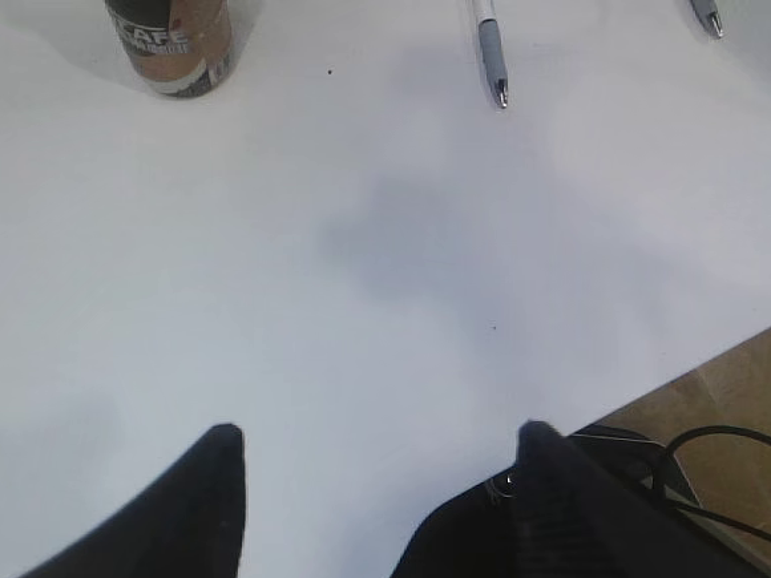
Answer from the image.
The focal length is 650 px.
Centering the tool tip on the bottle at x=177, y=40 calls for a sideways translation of 3.8 inches to the left.
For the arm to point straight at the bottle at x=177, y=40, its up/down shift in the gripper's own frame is 2.9 inches up.
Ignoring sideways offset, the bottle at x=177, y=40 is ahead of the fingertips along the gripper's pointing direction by 9.5 inches.
